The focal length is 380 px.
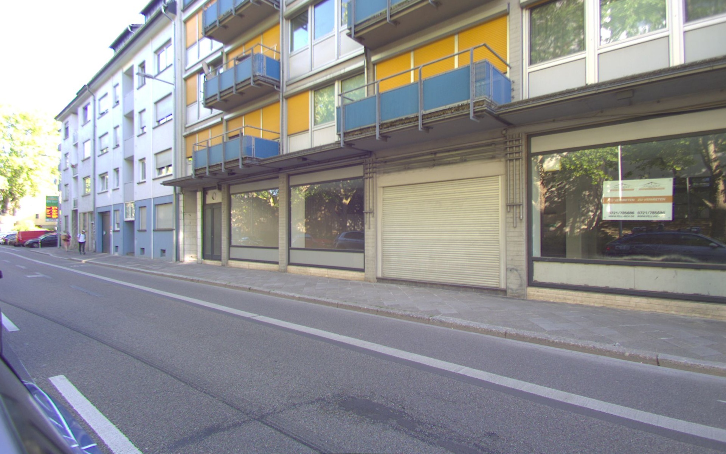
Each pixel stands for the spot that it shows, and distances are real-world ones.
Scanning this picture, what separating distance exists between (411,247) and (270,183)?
21.3 feet

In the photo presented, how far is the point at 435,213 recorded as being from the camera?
9.28 metres

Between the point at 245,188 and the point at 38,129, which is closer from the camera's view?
the point at 245,188

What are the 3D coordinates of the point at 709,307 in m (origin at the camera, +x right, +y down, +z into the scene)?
(5.56, 1.25, 5.96)

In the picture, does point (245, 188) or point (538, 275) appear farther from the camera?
point (245, 188)

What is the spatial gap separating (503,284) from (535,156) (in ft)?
9.02

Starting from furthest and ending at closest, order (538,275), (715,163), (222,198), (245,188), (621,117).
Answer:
(222,198), (245,188), (715,163), (538,275), (621,117)

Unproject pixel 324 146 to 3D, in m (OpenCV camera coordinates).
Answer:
(-1.04, -2.46, 12.04)

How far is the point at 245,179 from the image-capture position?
14.7m

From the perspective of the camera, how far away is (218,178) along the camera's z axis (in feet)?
50.0

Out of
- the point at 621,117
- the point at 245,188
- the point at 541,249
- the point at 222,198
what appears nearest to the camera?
the point at 621,117

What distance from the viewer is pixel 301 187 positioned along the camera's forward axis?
43.2ft

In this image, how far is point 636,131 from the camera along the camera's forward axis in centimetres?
664

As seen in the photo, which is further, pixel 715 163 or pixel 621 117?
pixel 715 163

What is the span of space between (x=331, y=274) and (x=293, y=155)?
12.1 feet

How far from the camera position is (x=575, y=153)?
7.71 meters

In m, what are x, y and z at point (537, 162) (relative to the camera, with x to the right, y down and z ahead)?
(3.89, -1.33, 8.16)

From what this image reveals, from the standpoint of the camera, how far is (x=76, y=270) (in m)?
17.1

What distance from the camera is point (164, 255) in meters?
20.2

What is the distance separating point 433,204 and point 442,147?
4.47 feet

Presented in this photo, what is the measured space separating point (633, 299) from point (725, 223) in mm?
14143

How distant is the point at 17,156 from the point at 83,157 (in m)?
59.5

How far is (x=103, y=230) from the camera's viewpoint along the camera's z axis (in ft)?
94.5
